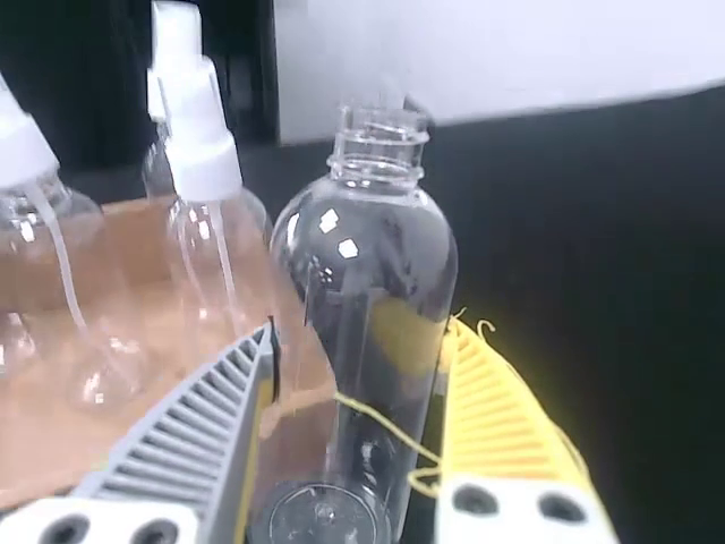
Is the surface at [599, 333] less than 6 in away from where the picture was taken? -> no
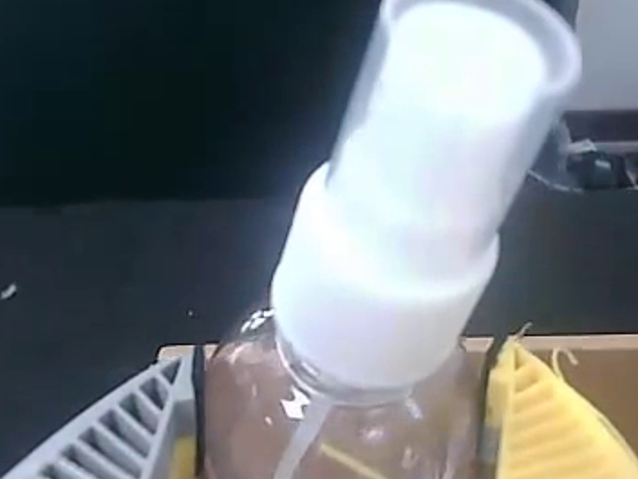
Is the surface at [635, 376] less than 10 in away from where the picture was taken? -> yes
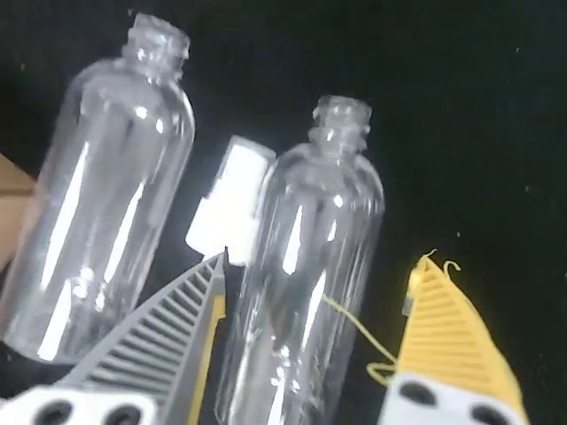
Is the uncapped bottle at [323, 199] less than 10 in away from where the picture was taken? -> yes
